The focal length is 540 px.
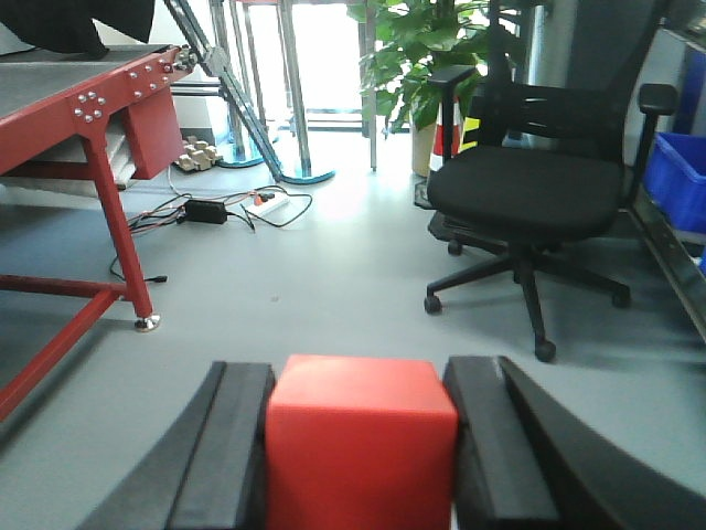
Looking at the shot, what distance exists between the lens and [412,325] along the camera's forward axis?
1.662 meters

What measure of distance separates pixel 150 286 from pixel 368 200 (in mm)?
985

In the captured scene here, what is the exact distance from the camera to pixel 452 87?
60.74 inches

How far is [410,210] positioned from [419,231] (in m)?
0.184

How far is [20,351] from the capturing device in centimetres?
166.8

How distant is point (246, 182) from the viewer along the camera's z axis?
2.645 metres

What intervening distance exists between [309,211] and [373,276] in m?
0.581

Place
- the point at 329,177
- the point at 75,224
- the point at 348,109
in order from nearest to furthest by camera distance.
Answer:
the point at 75,224 < the point at 329,177 < the point at 348,109

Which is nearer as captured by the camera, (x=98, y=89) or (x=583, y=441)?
(x=583, y=441)

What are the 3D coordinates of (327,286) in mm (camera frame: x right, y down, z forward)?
(-83, 145, 1864)

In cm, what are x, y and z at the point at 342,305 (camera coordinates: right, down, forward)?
(-2.9, 19.8, 176.3)

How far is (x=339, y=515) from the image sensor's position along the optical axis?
88 mm

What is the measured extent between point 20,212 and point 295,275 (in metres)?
1.447

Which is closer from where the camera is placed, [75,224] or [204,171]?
[75,224]

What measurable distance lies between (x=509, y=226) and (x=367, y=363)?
1327 millimetres

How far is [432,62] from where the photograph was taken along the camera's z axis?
2.233m

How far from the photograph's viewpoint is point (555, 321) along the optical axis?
1.636 m

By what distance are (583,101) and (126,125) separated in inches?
52.53

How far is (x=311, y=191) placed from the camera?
2.523m

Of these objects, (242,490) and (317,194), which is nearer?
(242,490)

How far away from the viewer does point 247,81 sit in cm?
258.7

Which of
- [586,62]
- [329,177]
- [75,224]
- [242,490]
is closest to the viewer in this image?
[242,490]

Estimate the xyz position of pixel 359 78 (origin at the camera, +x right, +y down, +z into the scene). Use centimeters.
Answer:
(4.2, -90.1, 297.1)
